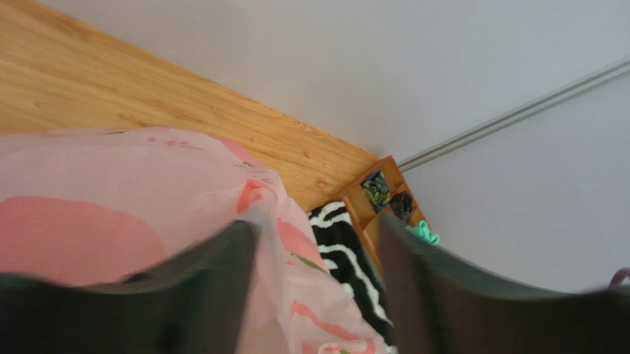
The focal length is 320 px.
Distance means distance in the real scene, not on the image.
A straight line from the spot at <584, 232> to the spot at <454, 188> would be 31.2 cm long.
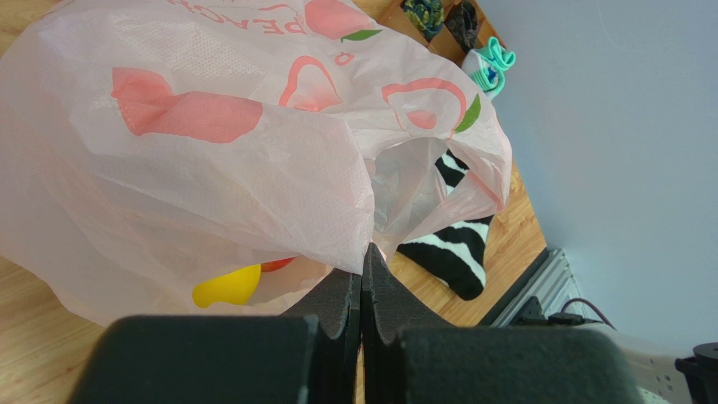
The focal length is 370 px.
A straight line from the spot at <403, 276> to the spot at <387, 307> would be 46.1 cm long.
